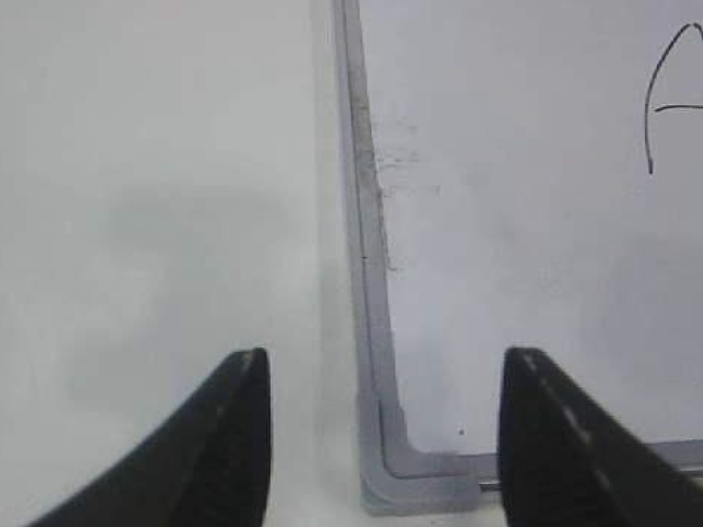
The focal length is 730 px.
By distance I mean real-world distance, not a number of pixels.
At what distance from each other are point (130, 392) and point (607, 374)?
212 mm

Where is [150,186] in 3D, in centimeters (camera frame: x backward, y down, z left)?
(-40.5, -4.3, 11.0)

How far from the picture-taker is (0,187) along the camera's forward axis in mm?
406

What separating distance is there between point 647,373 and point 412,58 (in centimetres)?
23.4

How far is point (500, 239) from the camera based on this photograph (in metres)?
0.369

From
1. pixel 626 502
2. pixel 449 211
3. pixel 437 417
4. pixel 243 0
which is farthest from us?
pixel 243 0

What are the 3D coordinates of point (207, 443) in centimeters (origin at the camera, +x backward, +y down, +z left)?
(-8.9, 2.1, 1.7)

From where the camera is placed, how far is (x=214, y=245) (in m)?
0.381

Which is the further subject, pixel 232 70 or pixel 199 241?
pixel 232 70

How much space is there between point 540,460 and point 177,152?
356 mm

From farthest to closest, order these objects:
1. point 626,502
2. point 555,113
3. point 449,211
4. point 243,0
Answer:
point 243,0 → point 555,113 → point 449,211 → point 626,502

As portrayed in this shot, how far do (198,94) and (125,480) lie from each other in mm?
392

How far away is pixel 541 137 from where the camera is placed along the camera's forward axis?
1.339ft

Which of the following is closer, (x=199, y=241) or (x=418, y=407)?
(x=418, y=407)

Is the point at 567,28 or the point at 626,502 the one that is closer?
the point at 626,502

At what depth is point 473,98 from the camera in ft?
1.402

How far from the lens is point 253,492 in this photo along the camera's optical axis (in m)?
0.108

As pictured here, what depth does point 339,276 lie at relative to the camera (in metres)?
0.368

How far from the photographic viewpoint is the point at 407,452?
0.307 m

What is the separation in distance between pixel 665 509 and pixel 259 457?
0.059 m

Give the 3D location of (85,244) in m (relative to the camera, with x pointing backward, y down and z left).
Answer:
(-0.383, -0.010, 0.137)

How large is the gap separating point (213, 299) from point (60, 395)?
7.8cm

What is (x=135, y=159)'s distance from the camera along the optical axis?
0.416 meters
